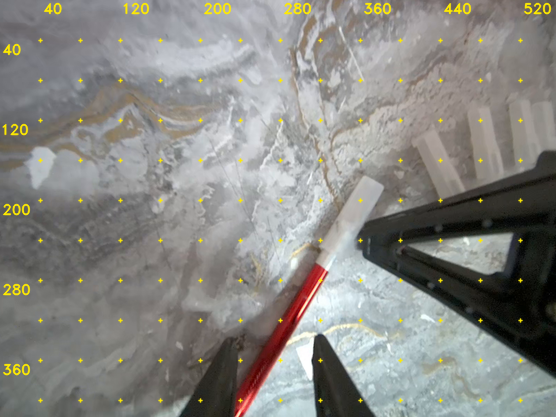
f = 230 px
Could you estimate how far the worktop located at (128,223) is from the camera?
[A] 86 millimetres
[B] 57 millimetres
[A]
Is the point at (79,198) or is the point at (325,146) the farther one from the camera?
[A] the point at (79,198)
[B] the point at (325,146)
[B]
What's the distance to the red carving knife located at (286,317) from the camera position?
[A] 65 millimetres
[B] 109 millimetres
[B]
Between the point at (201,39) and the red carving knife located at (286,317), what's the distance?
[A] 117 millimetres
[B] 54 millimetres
[A]
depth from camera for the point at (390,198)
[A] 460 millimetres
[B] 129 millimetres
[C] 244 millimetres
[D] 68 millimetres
[B]
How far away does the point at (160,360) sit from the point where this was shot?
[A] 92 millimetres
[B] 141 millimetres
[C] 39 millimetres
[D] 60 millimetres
[A]
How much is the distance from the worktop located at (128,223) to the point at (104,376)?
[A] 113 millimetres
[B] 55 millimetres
[B]
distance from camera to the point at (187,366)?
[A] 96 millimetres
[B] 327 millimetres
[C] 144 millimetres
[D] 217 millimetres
[A]
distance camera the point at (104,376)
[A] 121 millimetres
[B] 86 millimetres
[B]
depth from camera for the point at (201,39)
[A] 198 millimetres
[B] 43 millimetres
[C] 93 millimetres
[C]
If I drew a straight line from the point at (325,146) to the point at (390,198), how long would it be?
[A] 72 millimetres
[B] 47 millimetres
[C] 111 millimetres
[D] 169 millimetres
[B]
